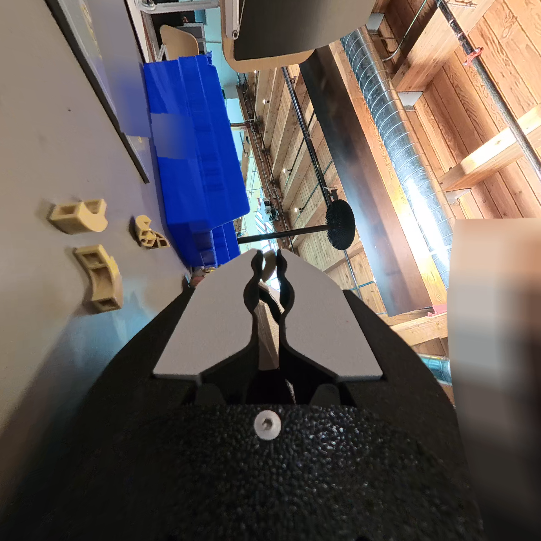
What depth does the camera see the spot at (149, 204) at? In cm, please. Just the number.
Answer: 21.7
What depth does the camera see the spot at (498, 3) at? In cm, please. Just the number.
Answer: 182.6
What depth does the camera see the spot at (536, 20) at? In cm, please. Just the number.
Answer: 165.0
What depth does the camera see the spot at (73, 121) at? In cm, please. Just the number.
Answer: 10.3
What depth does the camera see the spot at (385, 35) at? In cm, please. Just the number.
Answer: 281.6
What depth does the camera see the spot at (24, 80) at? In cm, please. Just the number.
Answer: 7.5
